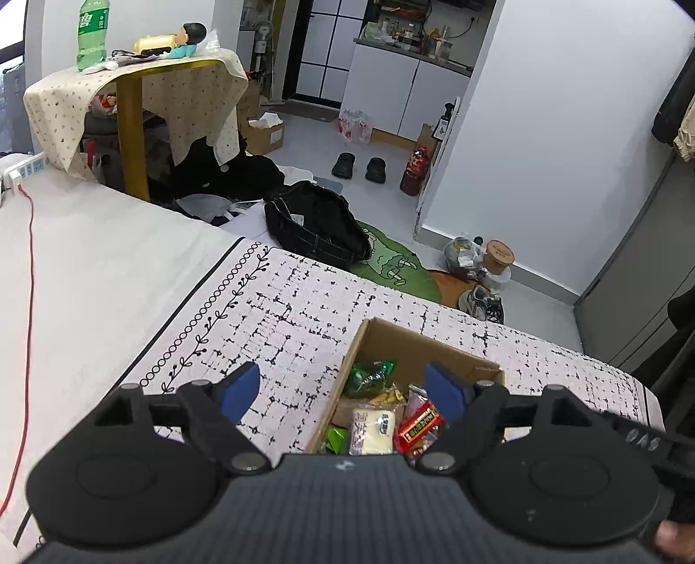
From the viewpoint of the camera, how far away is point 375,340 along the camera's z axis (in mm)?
323

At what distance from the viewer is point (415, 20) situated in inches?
73.45

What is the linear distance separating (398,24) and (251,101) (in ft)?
4.604

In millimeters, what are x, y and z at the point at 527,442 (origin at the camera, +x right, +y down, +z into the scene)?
(42, 35, 59)

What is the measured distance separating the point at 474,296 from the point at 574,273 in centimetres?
66.8

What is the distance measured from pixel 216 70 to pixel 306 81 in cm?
222.8

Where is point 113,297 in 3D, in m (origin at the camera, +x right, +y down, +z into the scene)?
(-0.317, 0.010, 0.364)

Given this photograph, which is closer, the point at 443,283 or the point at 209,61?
the point at 209,61

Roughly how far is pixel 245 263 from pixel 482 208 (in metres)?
1.120

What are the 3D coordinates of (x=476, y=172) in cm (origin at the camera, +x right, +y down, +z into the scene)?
(53.4, -47.3, 116.3)

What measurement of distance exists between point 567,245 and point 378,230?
885mm

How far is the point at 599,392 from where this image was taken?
394 millimetres

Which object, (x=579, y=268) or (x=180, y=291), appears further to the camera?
(x=579, y=268)

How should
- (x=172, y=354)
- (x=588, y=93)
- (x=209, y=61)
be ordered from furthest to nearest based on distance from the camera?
(x=588, y=93) → (x=209, y=61) → (x=172, y=354)

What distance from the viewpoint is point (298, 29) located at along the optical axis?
2201 millimetres

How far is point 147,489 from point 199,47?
79.0cm

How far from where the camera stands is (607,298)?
1.103 metres

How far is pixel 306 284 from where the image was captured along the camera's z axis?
45.8 centimetres

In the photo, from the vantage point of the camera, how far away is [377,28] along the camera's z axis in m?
1.868

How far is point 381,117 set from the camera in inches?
86.15

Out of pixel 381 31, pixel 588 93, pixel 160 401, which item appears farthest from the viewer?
pixel 381 31

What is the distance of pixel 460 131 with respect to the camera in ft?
3.534
